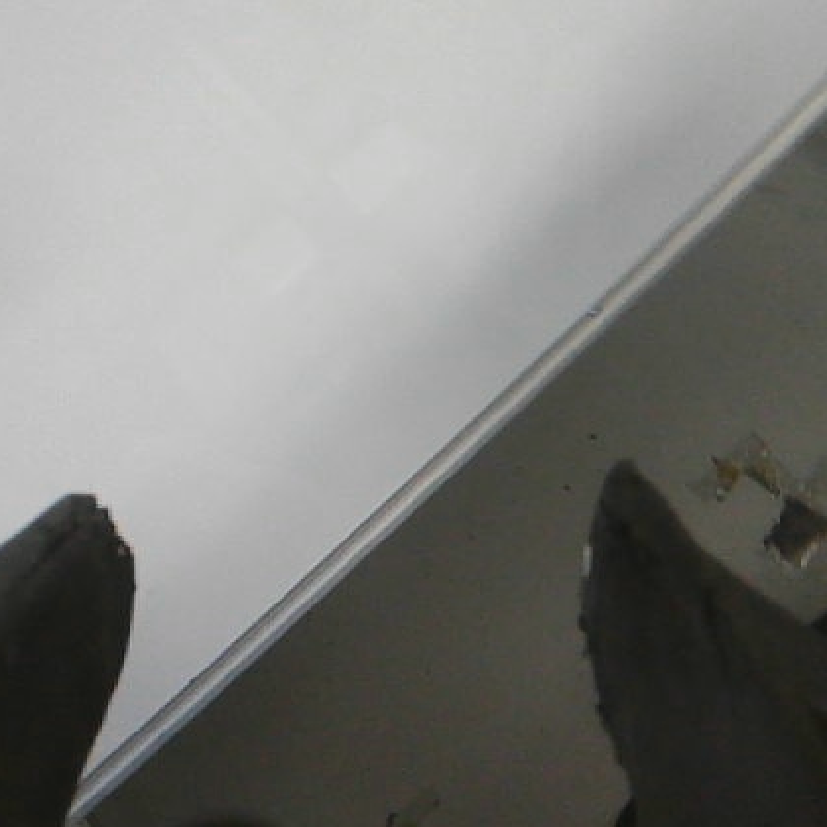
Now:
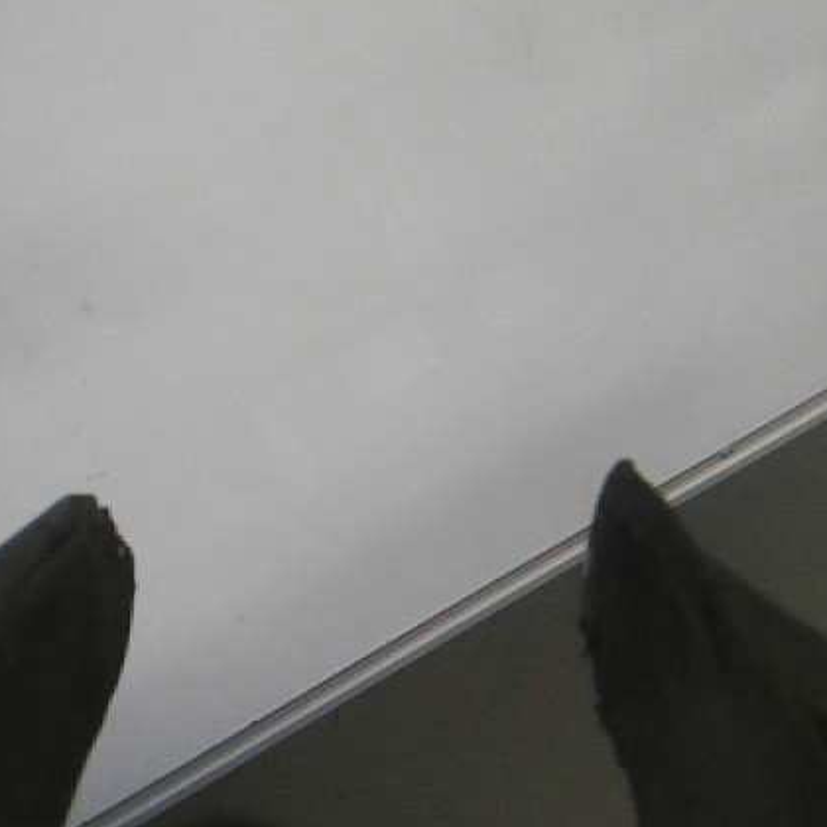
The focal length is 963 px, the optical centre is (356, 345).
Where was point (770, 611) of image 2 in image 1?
on the gripper
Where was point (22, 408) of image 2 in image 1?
out of view
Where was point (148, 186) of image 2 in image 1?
out of view
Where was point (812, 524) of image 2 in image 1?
[712, 320]
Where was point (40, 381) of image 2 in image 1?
out of view
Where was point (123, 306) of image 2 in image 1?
out of view
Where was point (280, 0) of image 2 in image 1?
out of view
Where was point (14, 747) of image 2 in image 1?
on the gripper
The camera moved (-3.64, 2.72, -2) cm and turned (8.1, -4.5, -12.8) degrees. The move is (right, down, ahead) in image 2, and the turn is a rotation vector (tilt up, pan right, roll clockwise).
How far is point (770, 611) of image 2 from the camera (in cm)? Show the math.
Match in image 1: it moves with the camera, so can't triangulate
Depth ≈ 8.7 cm
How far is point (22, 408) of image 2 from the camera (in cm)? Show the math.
Match in image 1: out of view, so can't triangulate
Depth ≈ 35.3 cm
